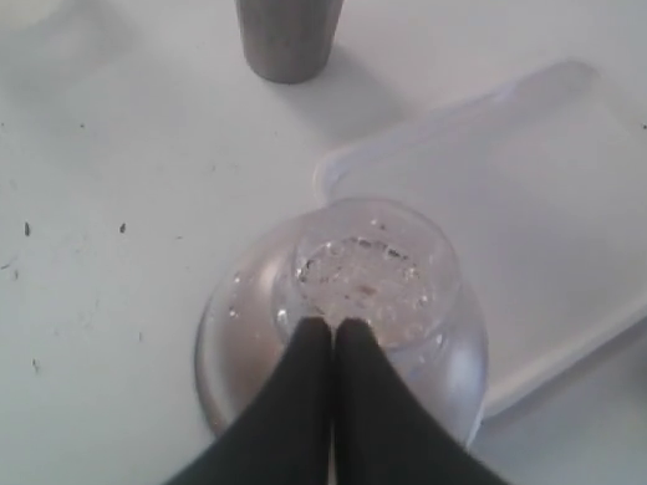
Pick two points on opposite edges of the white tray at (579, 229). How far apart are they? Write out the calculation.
True size: about 17.6 cm
Edge pixels: (459, 104), (609, 339)
Size in the image = sqrt((609 - 459)^2 + (339 - 104)^2) = 279 px
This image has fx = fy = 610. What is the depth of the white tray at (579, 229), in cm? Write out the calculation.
Distance = focal length * true size / size in the image = 610 * 17.6 / 279 = 38.5 cm
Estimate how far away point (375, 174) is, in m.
0.39
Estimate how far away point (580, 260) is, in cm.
37.1
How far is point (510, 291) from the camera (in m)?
0.36
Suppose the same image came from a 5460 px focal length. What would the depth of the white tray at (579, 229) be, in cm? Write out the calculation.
Distance = focal length * true size / size in the image = 5460 * 17.6 / 279 = 344.4 cm
